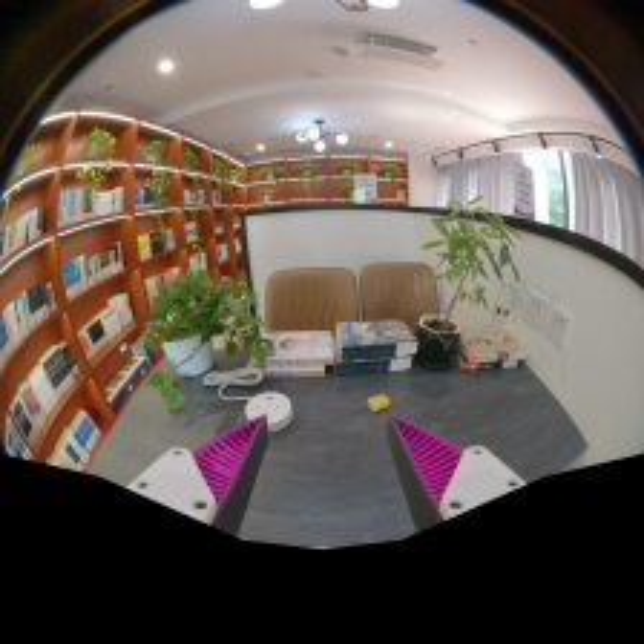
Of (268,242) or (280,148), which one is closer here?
(268,242)

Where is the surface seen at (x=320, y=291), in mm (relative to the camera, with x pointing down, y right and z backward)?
(-130, -9, -1112)

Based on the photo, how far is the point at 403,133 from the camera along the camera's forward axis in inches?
106.66

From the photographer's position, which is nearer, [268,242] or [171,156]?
[268,242]

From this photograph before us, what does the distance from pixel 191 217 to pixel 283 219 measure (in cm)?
181.8

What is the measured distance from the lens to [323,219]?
1.53 metres

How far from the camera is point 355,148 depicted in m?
3.87

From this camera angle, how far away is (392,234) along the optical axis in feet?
5.16

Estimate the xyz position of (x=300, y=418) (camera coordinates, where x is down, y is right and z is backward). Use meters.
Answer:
(0.209, -0.048, -0.514)

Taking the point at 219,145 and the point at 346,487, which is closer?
the point at 346,487

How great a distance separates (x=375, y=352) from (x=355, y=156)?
478.4cm

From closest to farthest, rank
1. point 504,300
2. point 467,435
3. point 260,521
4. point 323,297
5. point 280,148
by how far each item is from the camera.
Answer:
point 260,521, point 467,435, point 504,300, point 323,297, point 280,148

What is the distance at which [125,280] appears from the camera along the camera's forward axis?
1.59 metres

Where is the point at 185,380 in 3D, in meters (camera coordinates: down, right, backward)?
(0.170, -0.391, -0.627)

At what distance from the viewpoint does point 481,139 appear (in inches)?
82.15

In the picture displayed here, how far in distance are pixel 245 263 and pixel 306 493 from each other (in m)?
1.53

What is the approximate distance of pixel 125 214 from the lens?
1.34 meters

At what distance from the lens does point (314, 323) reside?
1.15 meters

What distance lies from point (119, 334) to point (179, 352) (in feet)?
4.72

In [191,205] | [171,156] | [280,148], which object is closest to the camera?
[171,156]

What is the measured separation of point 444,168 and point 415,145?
2.534ft

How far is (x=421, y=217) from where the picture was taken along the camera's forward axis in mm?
1428

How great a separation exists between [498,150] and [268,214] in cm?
302.0
